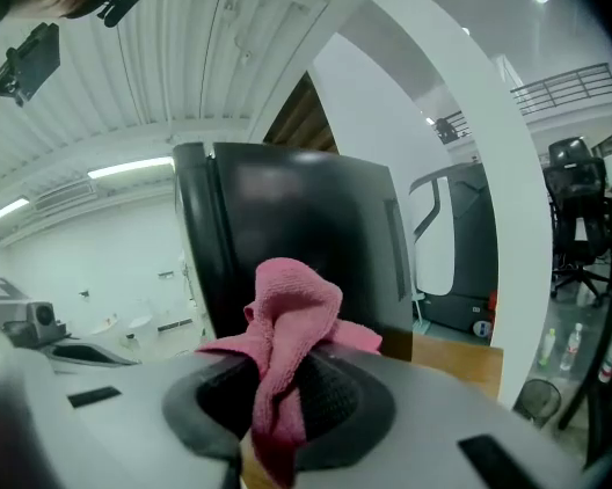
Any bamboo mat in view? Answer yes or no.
No

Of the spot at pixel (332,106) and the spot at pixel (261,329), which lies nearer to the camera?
The spot at pixel (261,329) is closer.

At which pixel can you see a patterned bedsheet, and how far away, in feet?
I can't see the patterned bedsheet here.

